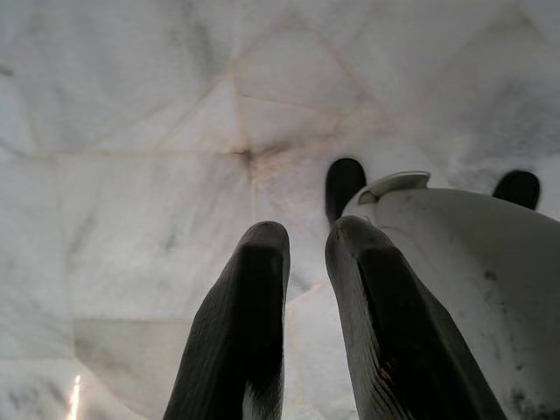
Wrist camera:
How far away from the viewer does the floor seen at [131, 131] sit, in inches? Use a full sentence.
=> The floor seen at [131, 131] is at a depth of 25.9 inches.
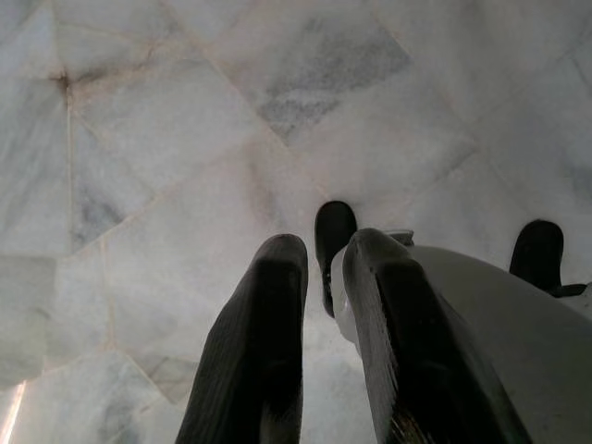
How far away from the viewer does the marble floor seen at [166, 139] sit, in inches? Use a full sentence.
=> The marble floor seen at [166, 139] is at a depth of 26.4 inches.
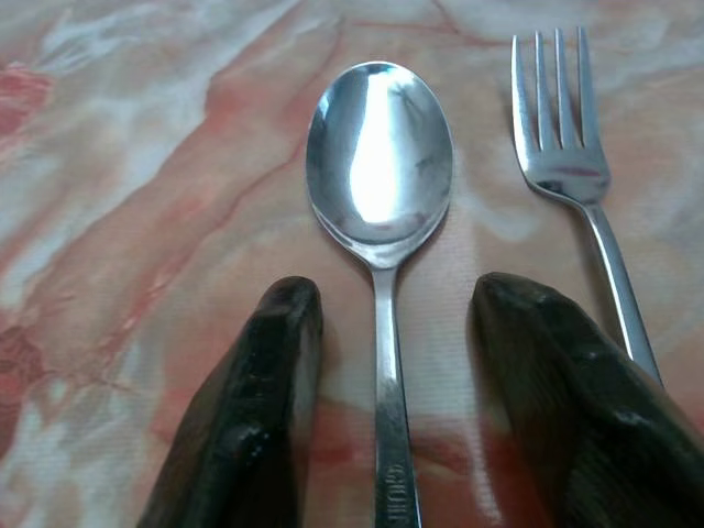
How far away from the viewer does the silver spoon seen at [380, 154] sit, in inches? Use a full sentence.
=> The silver spoon seen at [380, 154] is at a depth of 4.8 inches.
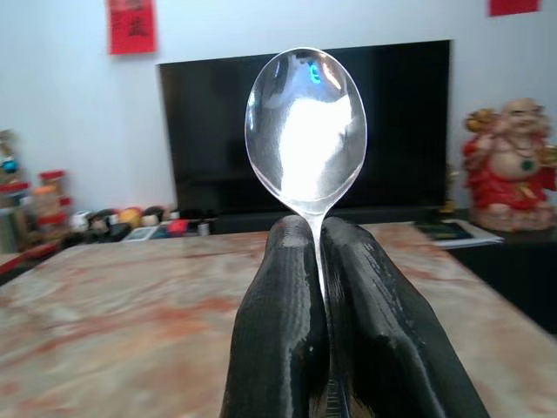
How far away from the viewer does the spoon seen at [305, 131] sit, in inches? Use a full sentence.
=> The spoon seen at [305, 131] is at a depth of 4.6 inches.
